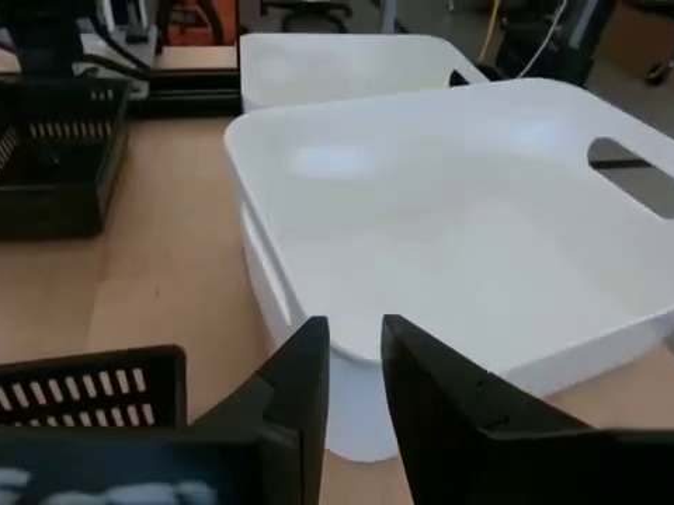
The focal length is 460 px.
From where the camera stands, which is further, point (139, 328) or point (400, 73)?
point (400, 73)

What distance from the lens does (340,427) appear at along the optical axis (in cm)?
18.7

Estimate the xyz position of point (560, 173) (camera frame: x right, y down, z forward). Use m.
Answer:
(0.131, -0.047, 0.274)

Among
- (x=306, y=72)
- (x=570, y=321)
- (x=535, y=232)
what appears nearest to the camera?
(x=570, y=321)

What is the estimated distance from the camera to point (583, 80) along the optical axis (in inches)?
99.90

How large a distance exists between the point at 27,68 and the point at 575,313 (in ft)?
1.496

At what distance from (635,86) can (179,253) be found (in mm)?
3293

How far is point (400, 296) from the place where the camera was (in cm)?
23.8

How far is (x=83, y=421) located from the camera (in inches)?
8.01

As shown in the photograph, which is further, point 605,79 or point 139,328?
point 605,79

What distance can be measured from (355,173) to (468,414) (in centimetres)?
20.6

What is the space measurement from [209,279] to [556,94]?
0.239 m

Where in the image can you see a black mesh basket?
[20, 170]

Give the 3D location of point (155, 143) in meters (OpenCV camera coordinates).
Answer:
(-0.162, -0.097, 0.393)

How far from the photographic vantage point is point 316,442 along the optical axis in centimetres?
7.5

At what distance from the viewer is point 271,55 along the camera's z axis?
1.221 feet

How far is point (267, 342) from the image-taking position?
269mm

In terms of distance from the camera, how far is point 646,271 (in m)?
0.239
